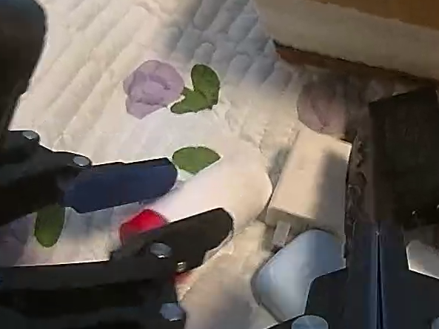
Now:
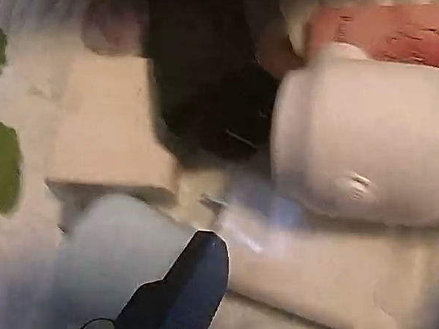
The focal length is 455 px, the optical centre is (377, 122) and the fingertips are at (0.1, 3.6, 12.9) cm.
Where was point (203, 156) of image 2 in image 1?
[388, 222]
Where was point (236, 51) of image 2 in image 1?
out of view
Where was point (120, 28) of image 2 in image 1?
[329, 114]
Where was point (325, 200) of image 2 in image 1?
out of view
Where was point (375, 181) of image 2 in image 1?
out of view
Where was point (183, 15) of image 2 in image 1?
[406, 132]
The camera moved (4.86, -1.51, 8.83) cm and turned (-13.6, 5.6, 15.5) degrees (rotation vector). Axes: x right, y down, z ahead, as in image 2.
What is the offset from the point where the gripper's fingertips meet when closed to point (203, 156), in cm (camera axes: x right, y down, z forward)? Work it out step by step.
Match in image 1: (388, 222)
Lens distortion: significant, but it mostly cancels in the depth
With the camera's turn undone = (388, 222) rotated by (13.6, -5.6, -15.5) degrees = (355, 113)
Disparity in x = 355 - 203 = 152 px
Pixels from centre = 355 - 377 = -22 px
Depth = (focal length * move right - pixels from centre * move ahead) / disparity = (455 * 4.86 - (-22) * 8.83) / 152 = (2211.3 - (-194.26)) / 152 = 2405.56 / 152 = 15.8 cm
Right of the camera ≈ -6.4 cm
Down from the camera ≈ 1.2 cm
From the fingertips = (right, down, depth) - fingertips = (-6.4, 1.2, 15.8) - (0.1, 3.6, 12.9) = (-6.5, -2.4, 2.9) cm
If I closed now, would that point be between the fingertips? no
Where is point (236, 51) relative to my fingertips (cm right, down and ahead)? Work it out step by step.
Match in image 1: out of view, so can't triangulate
Estimated depth ≈ 13.1 cm
Right of the camera ≈ -4.2 cm
Down from the camera ≈ -2.1 cm
From the fingertips = (right, down, depth) - fingertips = (-4.2, -2.1, 13.1) - (0.1, 3.6, 12.9) = (-4.3, -5.7, 0.2) cm
If I closed now, would that point be between the fingertips? no
